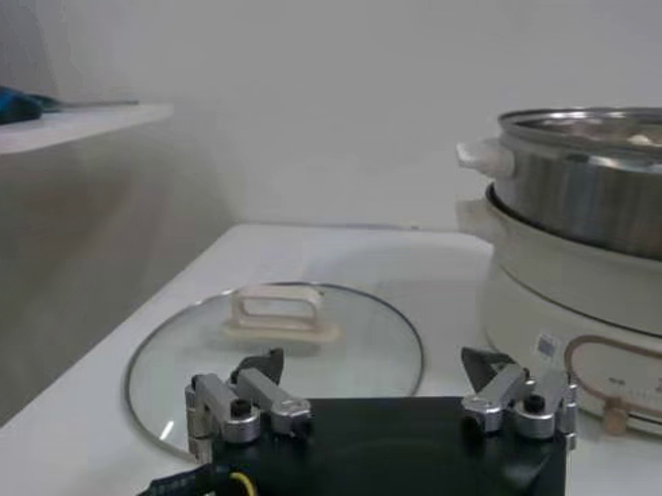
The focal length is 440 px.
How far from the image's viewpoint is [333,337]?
0.42 metres

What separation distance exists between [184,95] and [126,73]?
0.10 m

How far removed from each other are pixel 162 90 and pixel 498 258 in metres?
0.61

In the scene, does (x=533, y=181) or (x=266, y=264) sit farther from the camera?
(x=266, y=264)

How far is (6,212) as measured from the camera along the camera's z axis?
869mm

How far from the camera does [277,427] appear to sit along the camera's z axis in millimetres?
157

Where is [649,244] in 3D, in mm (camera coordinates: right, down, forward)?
(205, -2, 273)

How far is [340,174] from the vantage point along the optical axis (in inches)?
29.38

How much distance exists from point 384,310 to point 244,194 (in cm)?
38.9

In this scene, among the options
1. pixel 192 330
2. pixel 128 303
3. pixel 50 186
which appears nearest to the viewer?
pixel 192 330

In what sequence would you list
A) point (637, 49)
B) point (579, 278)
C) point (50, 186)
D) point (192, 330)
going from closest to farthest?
point (579, 278) → point (192, 330) → point (637, 49) → point (50, 186)

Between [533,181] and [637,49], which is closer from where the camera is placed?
[533,181]

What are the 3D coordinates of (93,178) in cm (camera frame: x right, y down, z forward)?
(-42.8, -12.5, 81.7)

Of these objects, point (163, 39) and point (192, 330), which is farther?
point (163, 39)

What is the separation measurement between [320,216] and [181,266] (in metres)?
0.29

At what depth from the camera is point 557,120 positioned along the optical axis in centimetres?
46.3

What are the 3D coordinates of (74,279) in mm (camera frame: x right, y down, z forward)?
(-513, 64, 906)

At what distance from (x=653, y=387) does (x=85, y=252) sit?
917mm

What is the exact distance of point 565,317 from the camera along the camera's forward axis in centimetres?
33.2

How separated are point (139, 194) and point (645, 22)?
2.754 feet

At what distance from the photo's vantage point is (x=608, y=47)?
60.6 cm

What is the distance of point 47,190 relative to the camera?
2.753 ft

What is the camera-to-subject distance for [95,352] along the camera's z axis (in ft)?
1.49
